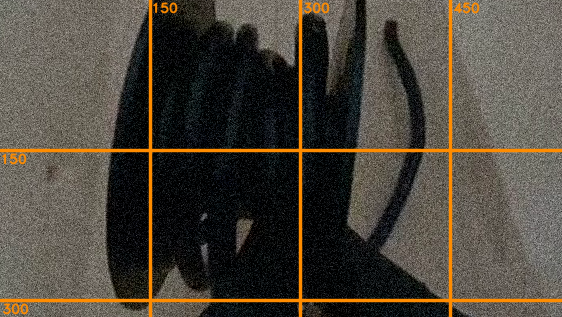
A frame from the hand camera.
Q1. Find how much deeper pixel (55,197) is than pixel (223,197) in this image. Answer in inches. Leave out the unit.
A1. 3.0

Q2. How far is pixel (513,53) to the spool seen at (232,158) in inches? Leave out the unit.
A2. 5.6

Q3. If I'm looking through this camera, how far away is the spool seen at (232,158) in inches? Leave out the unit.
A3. 3.4

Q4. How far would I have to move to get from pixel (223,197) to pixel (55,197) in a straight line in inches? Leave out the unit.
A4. 3.9

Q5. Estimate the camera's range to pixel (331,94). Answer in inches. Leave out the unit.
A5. 3.8

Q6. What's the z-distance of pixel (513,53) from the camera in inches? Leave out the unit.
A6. 7.5

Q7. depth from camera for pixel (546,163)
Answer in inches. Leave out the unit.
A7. 6.6

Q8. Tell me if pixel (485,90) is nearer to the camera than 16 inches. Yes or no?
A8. yes

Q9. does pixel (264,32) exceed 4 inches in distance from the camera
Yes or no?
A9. yes

